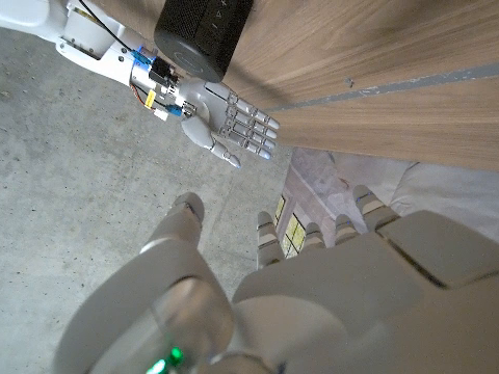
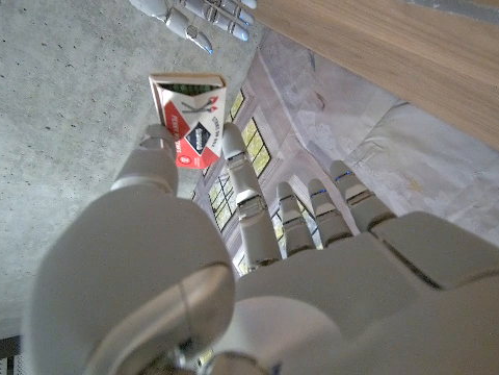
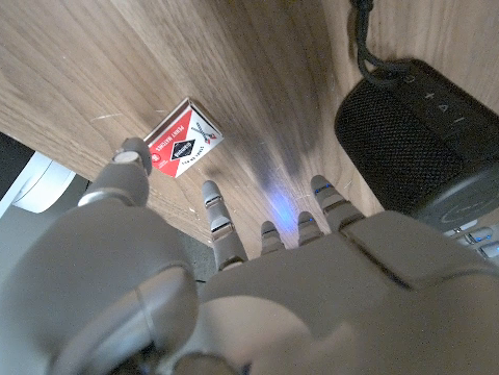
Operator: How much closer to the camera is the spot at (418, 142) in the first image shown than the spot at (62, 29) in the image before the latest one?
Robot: 19.0 centimetres.
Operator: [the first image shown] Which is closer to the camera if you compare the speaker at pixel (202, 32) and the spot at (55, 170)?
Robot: The speaker at pixel (202, 32).
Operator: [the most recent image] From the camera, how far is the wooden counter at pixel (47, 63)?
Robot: 12.0 centimetres.
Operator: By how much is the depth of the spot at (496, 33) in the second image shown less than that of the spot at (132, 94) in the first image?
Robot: 58.0 centimetres.
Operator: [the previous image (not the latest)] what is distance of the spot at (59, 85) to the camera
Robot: 64.9 centimetres.
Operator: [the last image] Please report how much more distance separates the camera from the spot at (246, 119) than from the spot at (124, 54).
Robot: 5.3 centimetres.
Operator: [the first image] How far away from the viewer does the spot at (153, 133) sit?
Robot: 81.5 centimetres.
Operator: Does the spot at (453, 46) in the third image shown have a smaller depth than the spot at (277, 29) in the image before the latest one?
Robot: Yes.
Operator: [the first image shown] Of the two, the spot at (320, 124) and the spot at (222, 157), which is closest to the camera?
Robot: The spot at (222, 157).
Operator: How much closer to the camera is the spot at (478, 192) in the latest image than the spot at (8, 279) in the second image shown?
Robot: 77.1 centimetres.
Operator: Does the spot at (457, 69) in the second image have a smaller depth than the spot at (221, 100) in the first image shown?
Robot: Yes.
